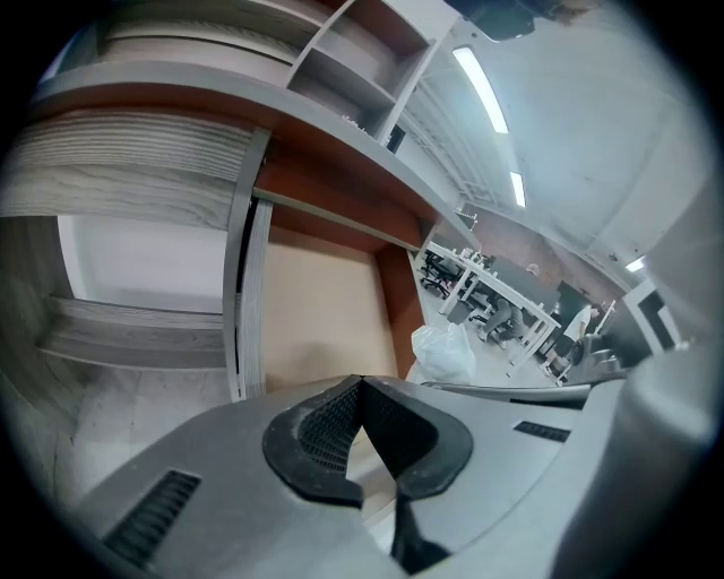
(1) i need the depth for pixel (x=505, y=343)
Solution: 79.2 inches
(2) In three-dimensional space, how far apart are the wad at (x=444, y=350) and pixel (x=330, y=189)?
Solution: 5.8 inches
(3) For this image, determine the depth of the wad at (x=444, y=350).
Solution: 3.9 inches
(4) Camera-to-pixel (x=307, y=307) range?
Solution: 6.4 inches
(5) Of pixel (x=503, y=351) and pixel (x=330, y=189), which sits deeper in the scene?
Solution: Pixel (x=503, y=351)
